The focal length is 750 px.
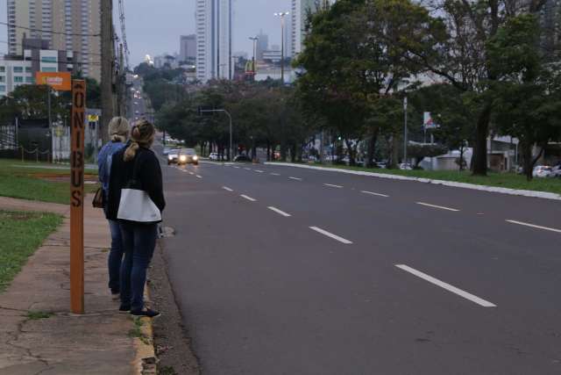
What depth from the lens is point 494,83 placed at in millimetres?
29453

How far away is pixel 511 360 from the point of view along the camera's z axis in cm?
558

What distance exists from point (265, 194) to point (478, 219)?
8.52m

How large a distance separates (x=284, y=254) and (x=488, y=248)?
303 centimetres

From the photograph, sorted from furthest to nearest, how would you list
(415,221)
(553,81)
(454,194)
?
(553,81), (454,194), (415,221)

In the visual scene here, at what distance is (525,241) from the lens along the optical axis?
11891 millimetres

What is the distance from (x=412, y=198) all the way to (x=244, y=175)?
619 inches

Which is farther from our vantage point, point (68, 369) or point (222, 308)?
point (222, 308)

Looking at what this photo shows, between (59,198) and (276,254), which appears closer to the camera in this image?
(276,254)

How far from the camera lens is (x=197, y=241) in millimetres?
12320

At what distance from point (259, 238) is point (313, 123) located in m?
46.5

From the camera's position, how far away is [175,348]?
19.9 feet

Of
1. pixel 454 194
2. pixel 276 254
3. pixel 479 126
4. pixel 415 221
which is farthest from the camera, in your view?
pixel 479 126

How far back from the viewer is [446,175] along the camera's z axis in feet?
109

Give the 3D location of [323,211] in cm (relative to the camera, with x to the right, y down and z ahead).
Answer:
(98, 53, 1702)

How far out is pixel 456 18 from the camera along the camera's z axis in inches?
1377

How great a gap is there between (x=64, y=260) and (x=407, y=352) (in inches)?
217

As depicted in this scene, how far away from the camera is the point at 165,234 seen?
13305 millimetres

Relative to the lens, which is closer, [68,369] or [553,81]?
[68,369]

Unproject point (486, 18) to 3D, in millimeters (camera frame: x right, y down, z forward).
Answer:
(9418, -7678, 34406)

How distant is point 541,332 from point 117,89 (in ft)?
128

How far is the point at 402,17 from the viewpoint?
38406mm

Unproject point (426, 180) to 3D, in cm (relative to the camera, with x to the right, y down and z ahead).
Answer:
(613, -29, 3169)
